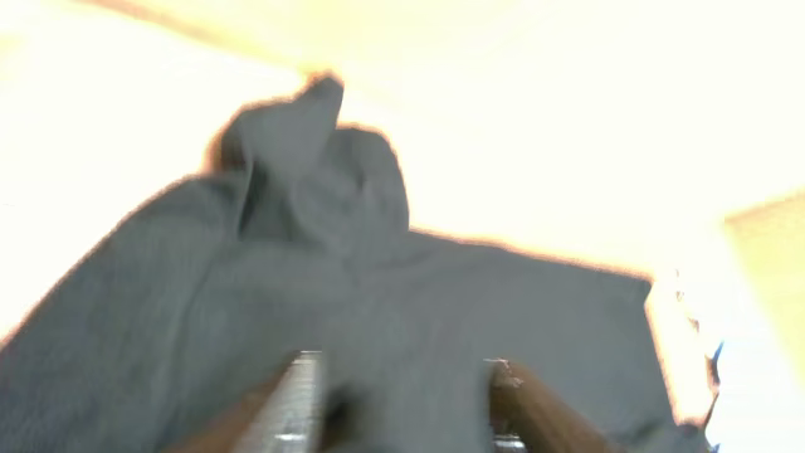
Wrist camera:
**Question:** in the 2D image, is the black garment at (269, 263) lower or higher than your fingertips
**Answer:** Higher

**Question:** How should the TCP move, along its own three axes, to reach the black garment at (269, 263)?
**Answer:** Left: 8.9 centimeters, down: 6.9 centimeters and forward: 16.3 centimeters

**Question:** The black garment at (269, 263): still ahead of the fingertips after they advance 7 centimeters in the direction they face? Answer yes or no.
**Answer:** Yes

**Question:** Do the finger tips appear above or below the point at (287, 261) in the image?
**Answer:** Below

